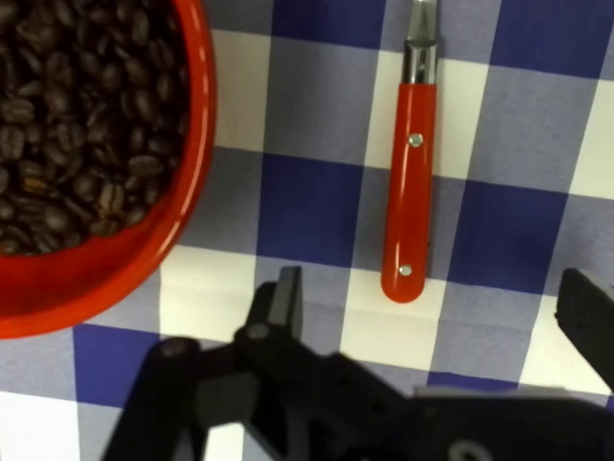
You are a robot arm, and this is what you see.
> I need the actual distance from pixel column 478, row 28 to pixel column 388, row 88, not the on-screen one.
Roughly 1.5 inches
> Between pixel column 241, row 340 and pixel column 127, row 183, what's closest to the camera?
Pixel column 241, row 340
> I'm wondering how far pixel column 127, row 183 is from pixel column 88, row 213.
Roughly 0.8 inches
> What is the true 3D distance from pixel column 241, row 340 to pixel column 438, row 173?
Roughly 4.2 inches
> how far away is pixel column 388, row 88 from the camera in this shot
Roughly 6.9 inches
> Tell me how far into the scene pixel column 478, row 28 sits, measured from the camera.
Roughly 6.5 inches
